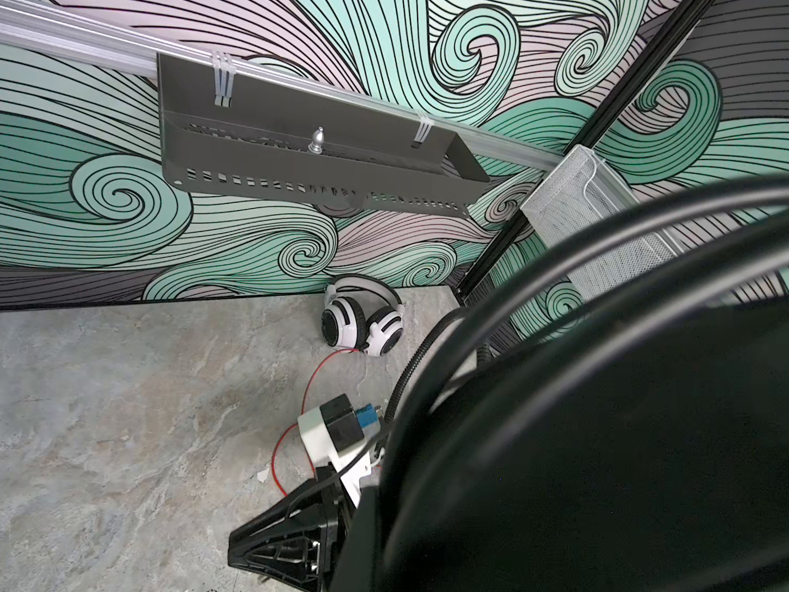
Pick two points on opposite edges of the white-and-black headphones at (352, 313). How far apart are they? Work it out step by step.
True size ≈ 15.2 cm
Opposite edges: (324, 309), (402, 321)
Apparent size = √((402 - 324)² + (321 - 309)²) = 79 px
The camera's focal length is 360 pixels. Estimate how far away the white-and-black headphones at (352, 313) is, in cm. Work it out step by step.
Depth = focal length × true size / apparent size = 360 × 15.2 / 79 = 69.3 cm
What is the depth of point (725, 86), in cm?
55.4
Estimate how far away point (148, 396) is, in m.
0.532
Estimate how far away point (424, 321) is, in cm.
86.2
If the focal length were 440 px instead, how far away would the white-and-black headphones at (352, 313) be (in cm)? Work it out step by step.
Depth = focal length × true size / apparent size = 440 × 15.2 / 79 = 84.7 cm
